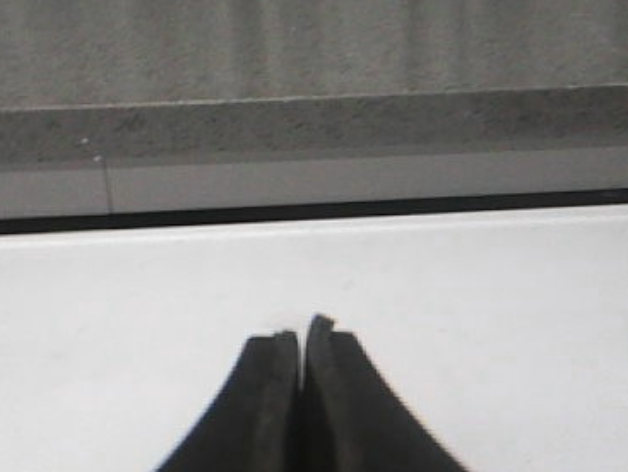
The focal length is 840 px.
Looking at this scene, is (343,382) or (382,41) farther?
(382,41)

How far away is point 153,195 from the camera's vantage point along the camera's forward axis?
58.4 centimetres

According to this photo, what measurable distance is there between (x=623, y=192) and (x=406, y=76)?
18.3cm

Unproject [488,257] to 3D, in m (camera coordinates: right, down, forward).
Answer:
(0.114, 0.014, 0.552)

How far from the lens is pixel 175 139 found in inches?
21.81

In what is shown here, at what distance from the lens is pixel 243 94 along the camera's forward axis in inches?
21.77

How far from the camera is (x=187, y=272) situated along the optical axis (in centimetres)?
54.0

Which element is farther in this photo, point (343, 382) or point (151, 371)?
point (151, 371)

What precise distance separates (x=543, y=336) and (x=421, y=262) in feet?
0.319

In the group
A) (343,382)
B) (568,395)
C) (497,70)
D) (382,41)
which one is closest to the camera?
(343,382)

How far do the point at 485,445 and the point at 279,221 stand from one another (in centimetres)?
24.7

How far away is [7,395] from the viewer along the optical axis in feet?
1.448

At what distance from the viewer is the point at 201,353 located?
47.1 centimetres

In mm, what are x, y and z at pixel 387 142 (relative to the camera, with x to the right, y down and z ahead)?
(50, -63, 567)

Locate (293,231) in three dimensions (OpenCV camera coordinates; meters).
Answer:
(-0.014, -0.003, 0.583)

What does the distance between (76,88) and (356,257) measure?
22.3 centimetres

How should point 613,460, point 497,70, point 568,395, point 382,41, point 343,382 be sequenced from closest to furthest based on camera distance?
point 343,382, point 613,460, point 568,395, point 497,70, point 382,41

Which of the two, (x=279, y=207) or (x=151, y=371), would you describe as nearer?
(x=151, y=371)

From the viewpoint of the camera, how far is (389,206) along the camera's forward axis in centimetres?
60.4

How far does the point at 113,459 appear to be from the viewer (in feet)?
1.323

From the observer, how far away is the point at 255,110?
0.548m

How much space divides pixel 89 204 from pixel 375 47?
9.65 inches

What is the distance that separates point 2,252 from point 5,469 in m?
0.204
